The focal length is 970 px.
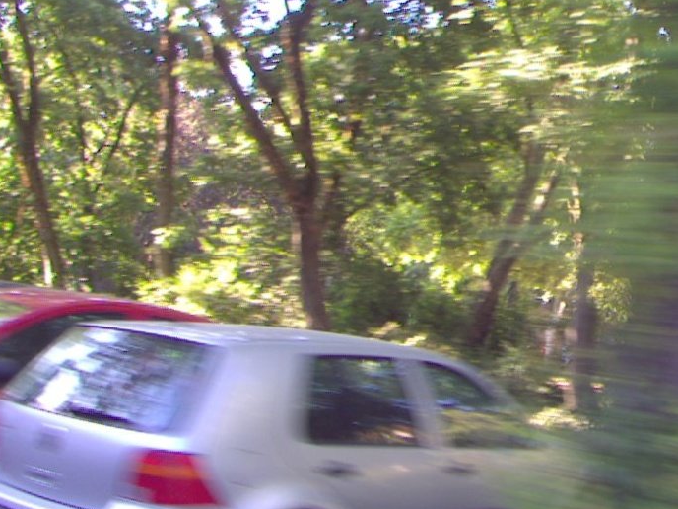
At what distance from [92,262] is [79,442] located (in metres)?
22.3

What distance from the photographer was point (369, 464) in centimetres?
469

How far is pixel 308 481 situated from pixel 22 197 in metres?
22.5

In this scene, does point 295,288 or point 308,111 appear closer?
point 308,111

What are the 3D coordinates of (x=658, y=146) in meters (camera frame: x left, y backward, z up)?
(-0.74, -2.23, 0.25)

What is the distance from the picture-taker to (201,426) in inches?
165

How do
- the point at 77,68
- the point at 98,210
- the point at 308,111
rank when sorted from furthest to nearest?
the point at 77,68, the point at 98,210, the point at 308,111

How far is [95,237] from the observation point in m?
22.8

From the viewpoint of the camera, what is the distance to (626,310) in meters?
2.61

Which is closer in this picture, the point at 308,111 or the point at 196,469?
the point at 196,469

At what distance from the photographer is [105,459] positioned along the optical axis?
4235 millimetres

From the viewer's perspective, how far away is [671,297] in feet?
8.53

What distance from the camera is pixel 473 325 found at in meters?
25.2

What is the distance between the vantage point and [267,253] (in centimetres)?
2024

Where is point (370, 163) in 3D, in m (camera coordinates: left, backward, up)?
(-0.67, -20.34, 1.77)

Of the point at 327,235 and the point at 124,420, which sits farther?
the point at 327,235

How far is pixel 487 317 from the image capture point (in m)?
25.3

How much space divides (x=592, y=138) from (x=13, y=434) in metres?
3.09

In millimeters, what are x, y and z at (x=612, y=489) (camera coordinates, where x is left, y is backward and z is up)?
(-768, -2650, -639)

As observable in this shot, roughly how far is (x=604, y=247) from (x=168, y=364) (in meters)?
2.32

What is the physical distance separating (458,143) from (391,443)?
50.9 ft

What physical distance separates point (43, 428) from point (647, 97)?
3.02 meters

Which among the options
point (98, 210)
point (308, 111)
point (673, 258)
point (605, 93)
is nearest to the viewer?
point (673, 258)
